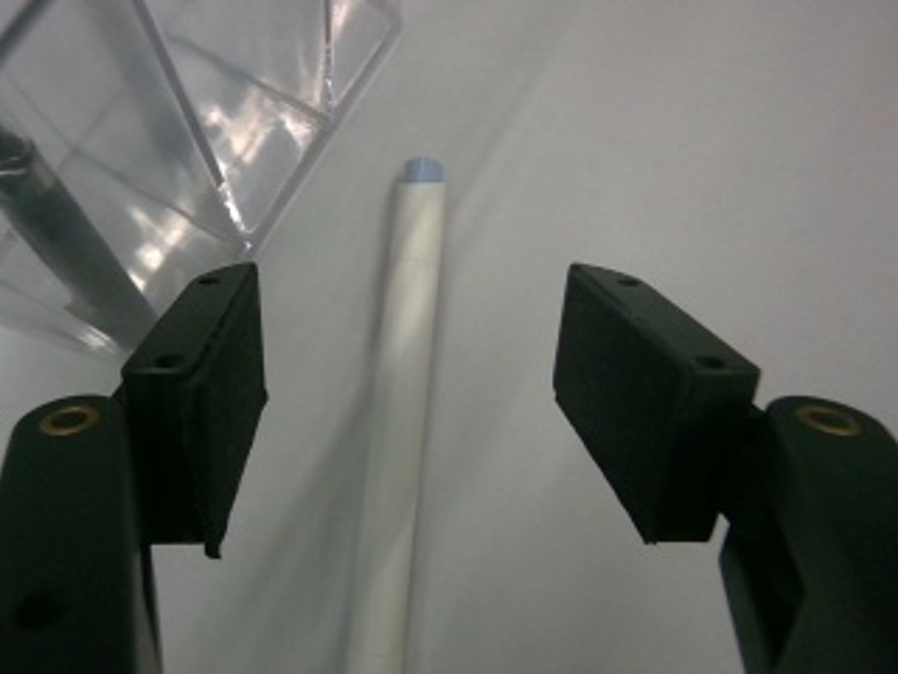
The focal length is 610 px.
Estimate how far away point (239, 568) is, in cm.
14.7
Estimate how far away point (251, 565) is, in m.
0.147
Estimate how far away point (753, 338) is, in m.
0.162
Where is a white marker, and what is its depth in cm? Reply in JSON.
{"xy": [408, 310], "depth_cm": 14.9}
